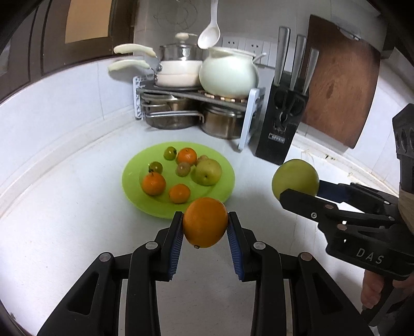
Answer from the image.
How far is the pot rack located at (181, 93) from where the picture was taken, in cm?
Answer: 38.5 centimeters
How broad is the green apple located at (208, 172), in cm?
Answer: 4.8 centimeters
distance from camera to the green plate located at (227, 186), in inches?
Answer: 11.4 inches
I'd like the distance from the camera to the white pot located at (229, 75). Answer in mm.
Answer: 306 millimeters
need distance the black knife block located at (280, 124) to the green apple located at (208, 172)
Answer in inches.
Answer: 8.6 inches
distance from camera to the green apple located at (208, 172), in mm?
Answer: 277 millimeters
